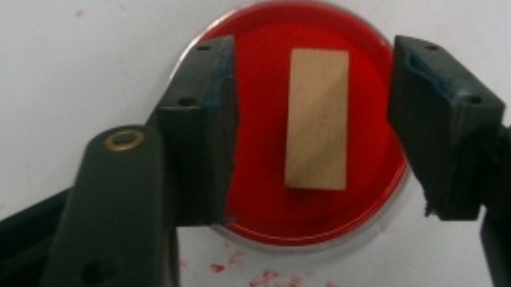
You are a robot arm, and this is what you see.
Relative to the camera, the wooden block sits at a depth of 107 mm.
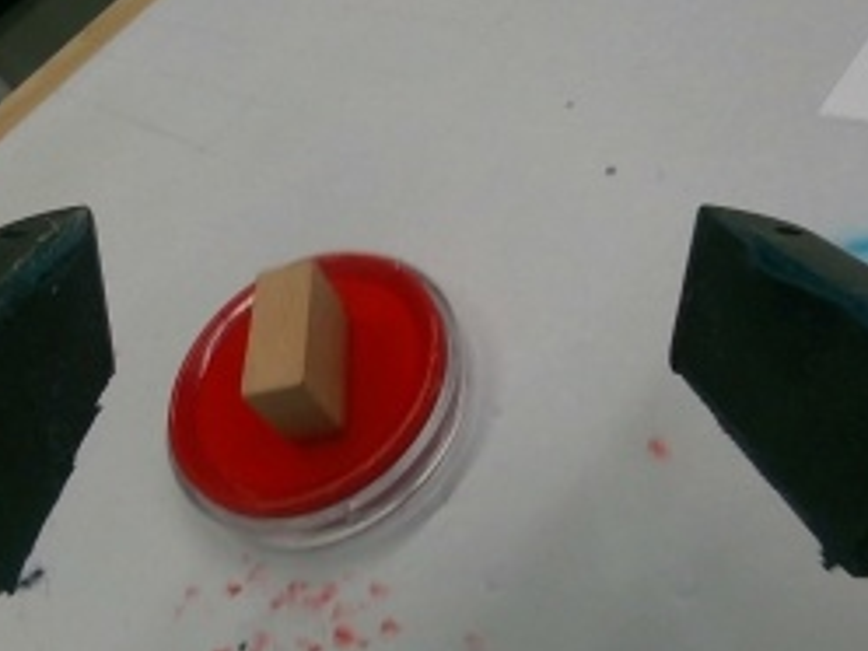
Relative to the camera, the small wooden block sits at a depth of 169 mm.
